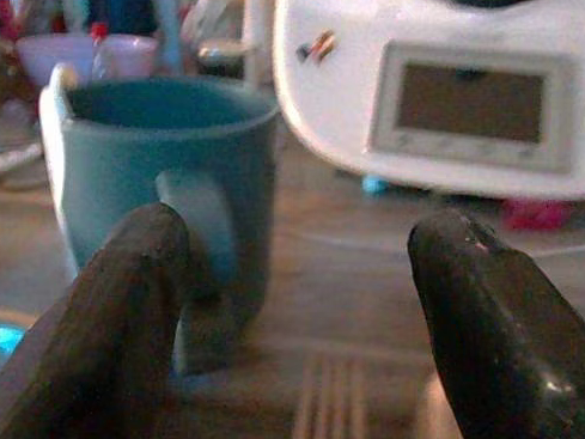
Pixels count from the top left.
How far away does the surface at [359, 232] sit from the point where this was shot? Answer in a sentence.
Answer:
From the lens, the surface at [359, 232] is about 30.9 cm away.
Of the two, the surface at [146, 278] and the surface at [407, 147], which is closest to the camera? Answer in a sentence.
Answer:
Between the surface at [146, 278] and the surface at [407, 147], the one closer to the camera is the surface at [146, 278].
How far back from the lens is the surface at [331, 319]? Answer in a sentence.
Answer:
Relative to the camera, the surface at [331, 319] sits at a depth of 22.2 cm.
Can you estimate how far the surface at [300, 357] is from the surface at [331, 319]? Answer in a sentence.
Answer:
From the surface at [331, 319] to the surface at [300, 357] it is 3.0 cm.
Is the surface at [321, 96] set back farther from the camera than the surface at [300, 357]?
Answer:
Yes
Has the surface at [36, 199] got more than 40 cm of space between it and the camera?
Answer:
No
